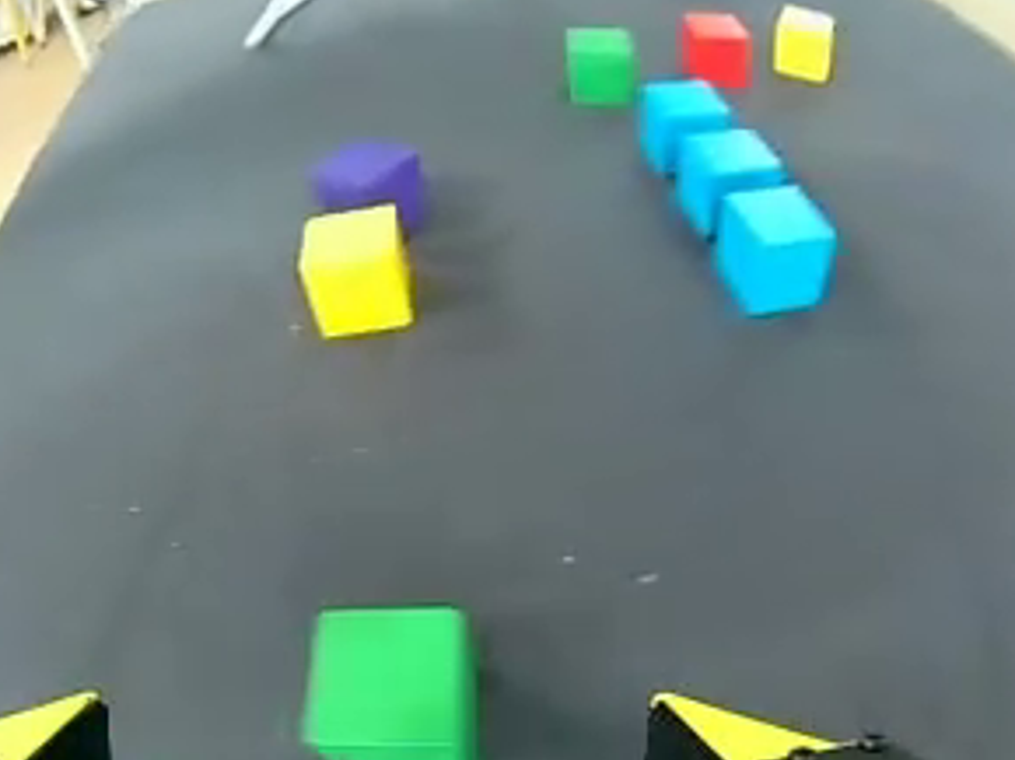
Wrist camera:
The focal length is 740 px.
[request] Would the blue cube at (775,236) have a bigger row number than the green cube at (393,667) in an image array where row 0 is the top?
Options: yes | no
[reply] no
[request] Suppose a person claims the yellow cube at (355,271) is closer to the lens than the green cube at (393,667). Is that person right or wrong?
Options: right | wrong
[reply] wrong
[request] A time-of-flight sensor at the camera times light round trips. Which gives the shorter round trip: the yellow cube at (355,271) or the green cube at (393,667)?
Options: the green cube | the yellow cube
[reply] the green cube
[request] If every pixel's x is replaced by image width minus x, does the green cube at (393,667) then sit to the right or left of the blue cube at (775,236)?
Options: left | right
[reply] right
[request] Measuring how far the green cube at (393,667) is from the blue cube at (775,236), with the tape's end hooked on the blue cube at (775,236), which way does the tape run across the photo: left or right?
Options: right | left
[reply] left
